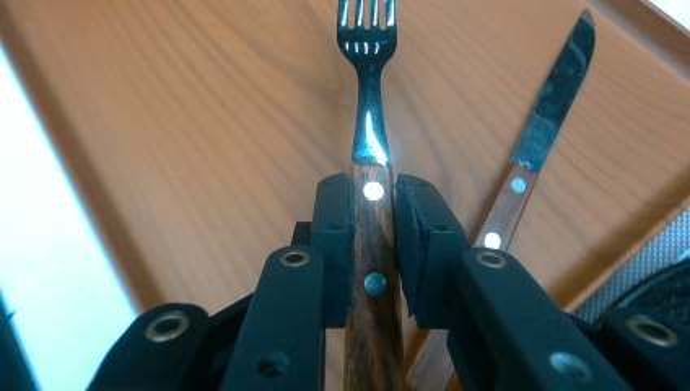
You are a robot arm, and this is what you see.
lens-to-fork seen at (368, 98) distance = 12.1 cm
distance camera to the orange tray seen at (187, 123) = 16.3 cm
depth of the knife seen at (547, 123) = 15.7 cm
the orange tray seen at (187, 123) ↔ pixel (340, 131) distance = 7.1 cm
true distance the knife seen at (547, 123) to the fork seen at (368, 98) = 9.1 cm
